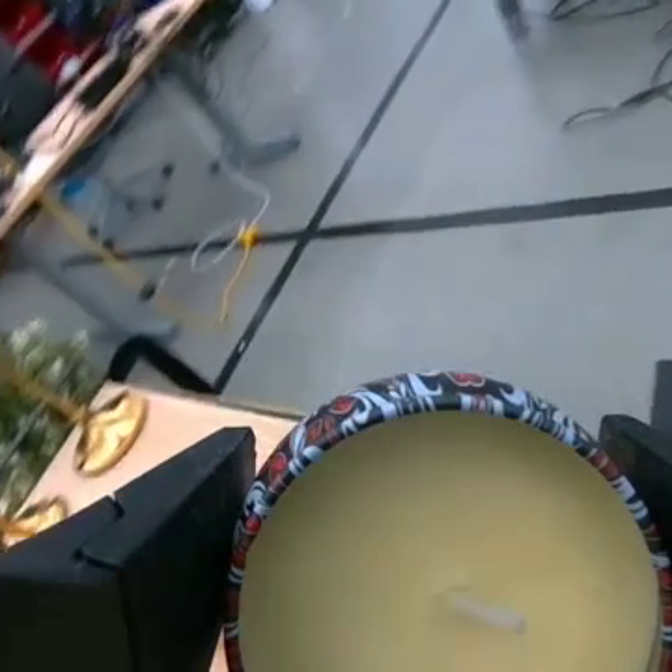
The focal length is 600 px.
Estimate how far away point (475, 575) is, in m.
0.083
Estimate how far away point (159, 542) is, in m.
0.069
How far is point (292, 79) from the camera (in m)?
3.750
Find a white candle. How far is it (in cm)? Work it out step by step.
Position in the image: (450, 559)
Edge pixels: (254, 542), (643, 542)
Apparent span = 643 - 254 = 389 px
True span ~ 5.2 cm
Depth = focal length * true span / apparent span = 600 * 5.2 / 389 = 8.0 cm
